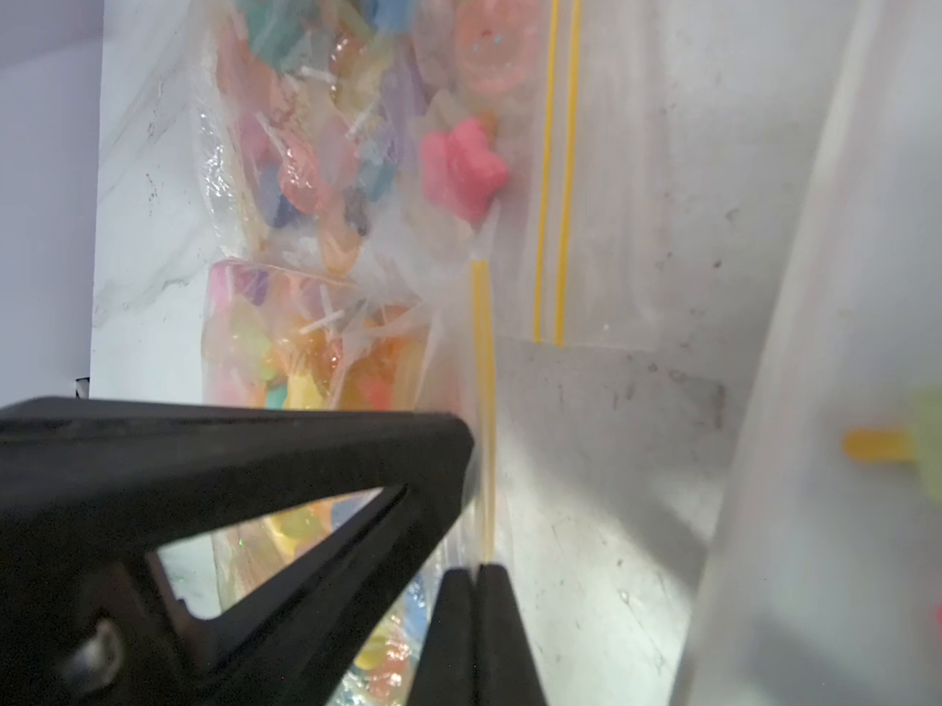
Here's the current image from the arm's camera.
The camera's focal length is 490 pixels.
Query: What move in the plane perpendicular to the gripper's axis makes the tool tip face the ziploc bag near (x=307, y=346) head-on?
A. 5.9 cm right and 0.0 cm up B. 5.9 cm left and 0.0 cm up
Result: B.
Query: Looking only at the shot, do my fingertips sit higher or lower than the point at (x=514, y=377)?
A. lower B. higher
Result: A.
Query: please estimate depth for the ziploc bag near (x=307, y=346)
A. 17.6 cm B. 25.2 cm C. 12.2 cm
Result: A.
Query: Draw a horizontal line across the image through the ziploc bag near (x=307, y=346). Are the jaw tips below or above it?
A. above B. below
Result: B.
